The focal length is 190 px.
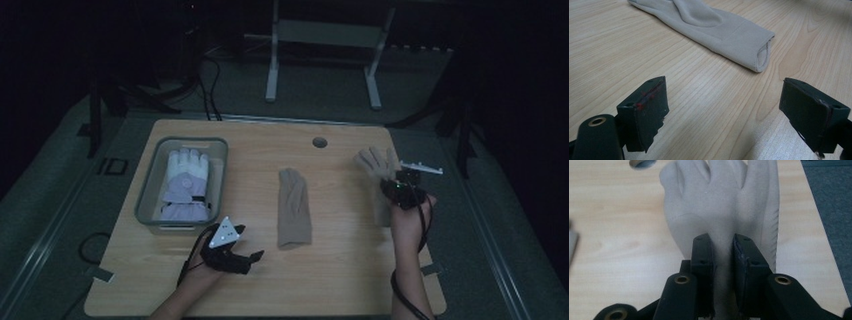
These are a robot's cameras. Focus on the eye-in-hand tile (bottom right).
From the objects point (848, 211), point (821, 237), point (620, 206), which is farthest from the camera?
point (848, 211)

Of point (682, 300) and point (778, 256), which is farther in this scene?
point (778, 256)

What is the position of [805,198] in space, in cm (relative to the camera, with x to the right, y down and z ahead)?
(12.4, -5.5, 25.5)

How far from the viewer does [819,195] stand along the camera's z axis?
103.4 cm

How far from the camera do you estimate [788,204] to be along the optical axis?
0.25 metres

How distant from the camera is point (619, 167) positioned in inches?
12.41

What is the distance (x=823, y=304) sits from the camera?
18.7 cm

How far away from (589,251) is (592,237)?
0.02 metres

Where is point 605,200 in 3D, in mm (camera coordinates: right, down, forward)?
(-158, -59, 278)

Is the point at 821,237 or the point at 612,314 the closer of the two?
the point at 612,314

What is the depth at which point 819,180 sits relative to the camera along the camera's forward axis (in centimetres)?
108.9

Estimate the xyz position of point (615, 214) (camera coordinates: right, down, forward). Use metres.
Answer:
(-0.134, -0.036, 0.262)

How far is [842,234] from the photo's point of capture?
910mm

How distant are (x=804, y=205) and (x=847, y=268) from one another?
0.76 metres

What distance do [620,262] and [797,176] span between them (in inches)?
10.43

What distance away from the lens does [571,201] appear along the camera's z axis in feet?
0.93

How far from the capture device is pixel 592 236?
24.6cm

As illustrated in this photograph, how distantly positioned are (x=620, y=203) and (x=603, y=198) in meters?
0.03

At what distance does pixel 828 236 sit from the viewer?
909mm

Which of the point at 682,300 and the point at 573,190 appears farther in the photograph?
the point at 573,190

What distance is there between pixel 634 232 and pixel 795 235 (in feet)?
0.66

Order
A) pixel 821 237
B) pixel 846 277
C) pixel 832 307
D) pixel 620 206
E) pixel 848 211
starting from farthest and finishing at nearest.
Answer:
1. pixel 848 211
2. pixel 846 277
3. pixel 620 206
4. pixel 821 237
5. pixel 832 307

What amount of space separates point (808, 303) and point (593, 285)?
0.742ft
